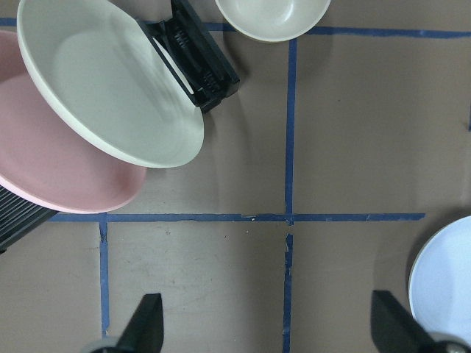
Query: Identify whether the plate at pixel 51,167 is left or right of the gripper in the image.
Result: left
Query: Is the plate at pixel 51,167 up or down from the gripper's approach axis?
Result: up
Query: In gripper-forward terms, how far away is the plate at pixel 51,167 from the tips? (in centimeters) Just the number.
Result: 15.9
